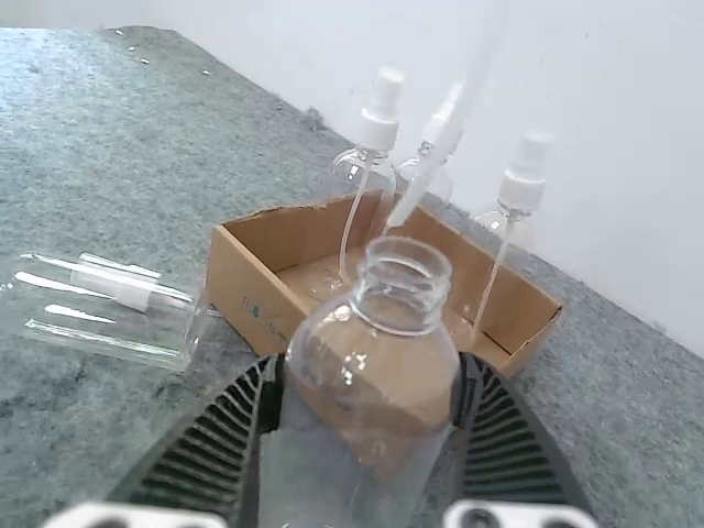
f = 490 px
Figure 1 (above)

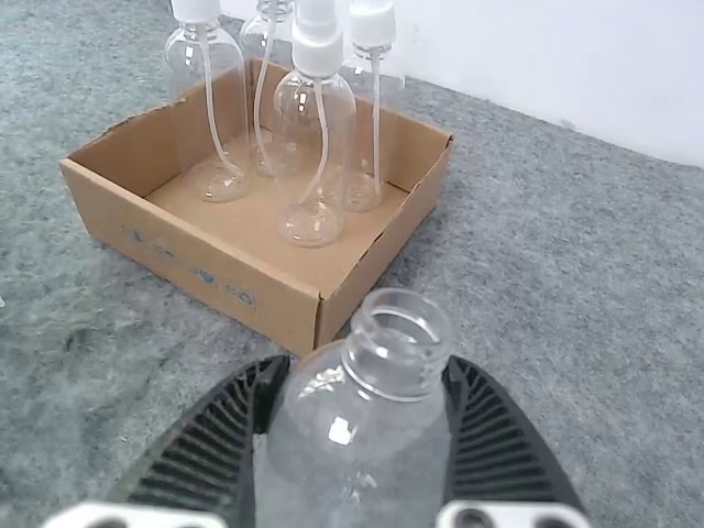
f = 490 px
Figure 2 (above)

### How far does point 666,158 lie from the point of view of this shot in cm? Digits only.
41.7

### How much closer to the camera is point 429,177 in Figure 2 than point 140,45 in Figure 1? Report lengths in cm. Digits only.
33.6

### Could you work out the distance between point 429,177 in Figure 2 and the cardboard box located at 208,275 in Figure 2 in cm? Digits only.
13.4

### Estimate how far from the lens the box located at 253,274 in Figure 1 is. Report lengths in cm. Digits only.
25.5

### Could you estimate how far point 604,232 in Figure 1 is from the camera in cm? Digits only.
43.9

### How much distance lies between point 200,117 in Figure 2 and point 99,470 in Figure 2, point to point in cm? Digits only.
18.8

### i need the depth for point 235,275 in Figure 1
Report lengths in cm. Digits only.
26.7

